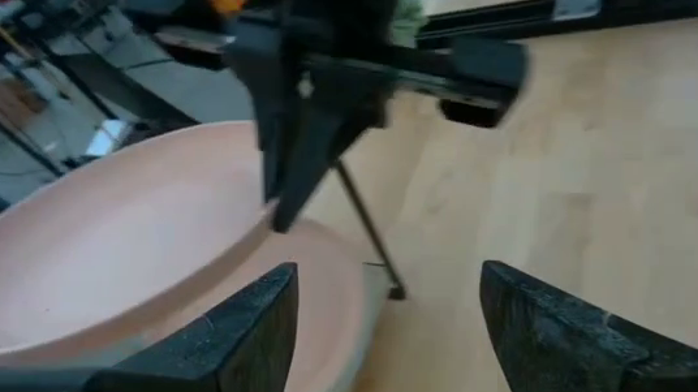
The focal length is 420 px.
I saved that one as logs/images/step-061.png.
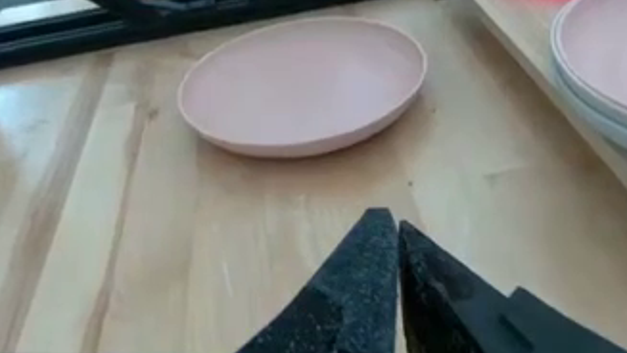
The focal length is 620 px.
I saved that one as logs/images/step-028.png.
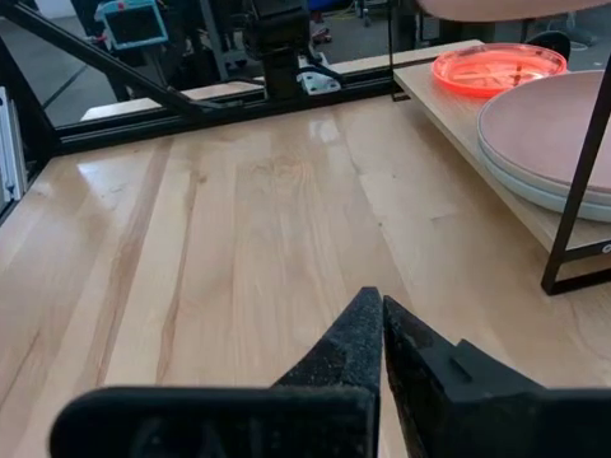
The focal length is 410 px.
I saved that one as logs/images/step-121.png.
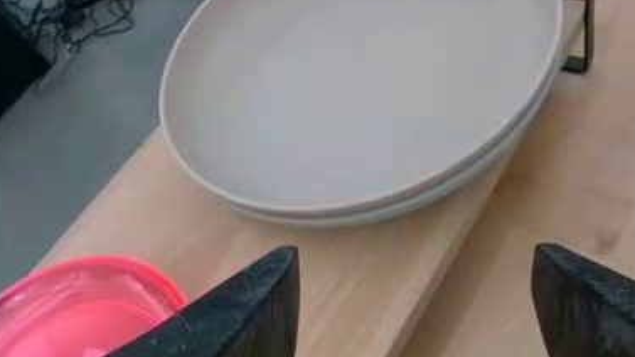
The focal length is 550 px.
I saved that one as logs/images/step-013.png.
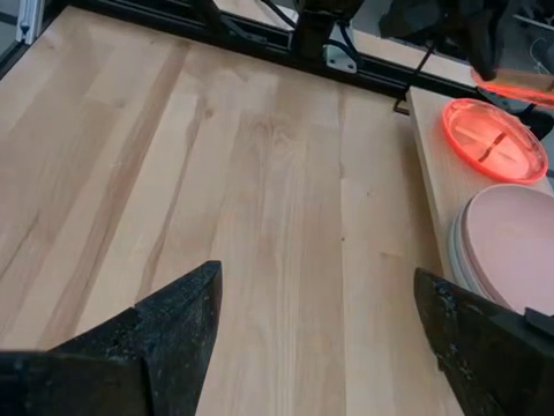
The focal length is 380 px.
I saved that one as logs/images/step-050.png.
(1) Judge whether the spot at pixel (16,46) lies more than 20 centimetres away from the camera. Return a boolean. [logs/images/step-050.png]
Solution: True
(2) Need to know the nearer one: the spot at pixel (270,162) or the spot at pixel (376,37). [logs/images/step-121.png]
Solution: The spot at pixel (270,162).
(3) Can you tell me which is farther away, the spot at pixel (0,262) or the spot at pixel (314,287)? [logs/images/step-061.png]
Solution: The spot at pixel (314,287).
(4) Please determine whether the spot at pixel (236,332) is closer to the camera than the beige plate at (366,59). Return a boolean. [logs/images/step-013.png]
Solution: True
